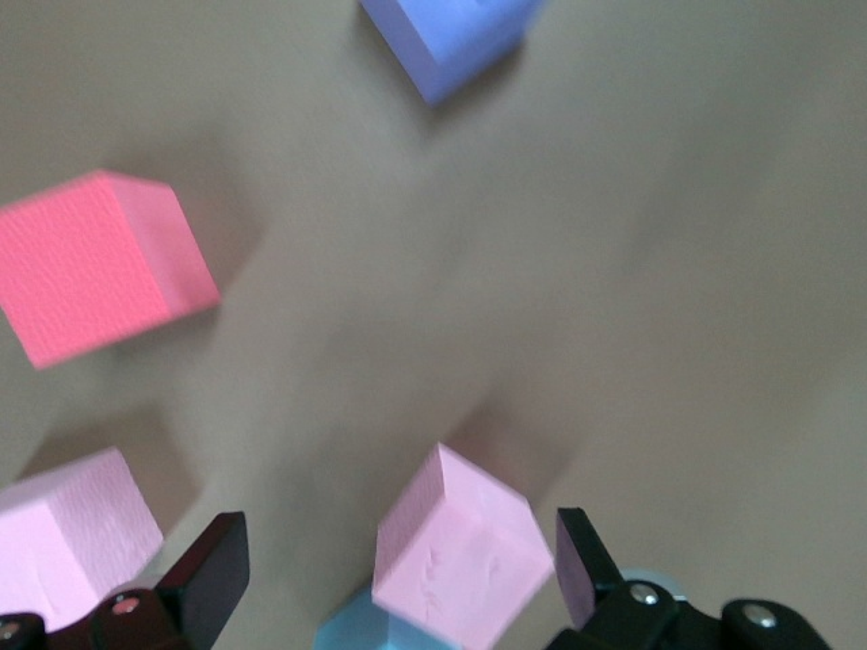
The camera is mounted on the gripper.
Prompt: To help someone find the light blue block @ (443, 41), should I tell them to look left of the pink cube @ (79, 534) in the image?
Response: no

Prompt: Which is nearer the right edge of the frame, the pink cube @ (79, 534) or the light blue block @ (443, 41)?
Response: the light blue block

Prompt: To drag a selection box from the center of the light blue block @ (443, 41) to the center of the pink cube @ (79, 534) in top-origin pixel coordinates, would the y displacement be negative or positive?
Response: positive

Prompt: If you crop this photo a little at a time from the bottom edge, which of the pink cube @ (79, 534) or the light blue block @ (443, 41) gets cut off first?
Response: the pink cube

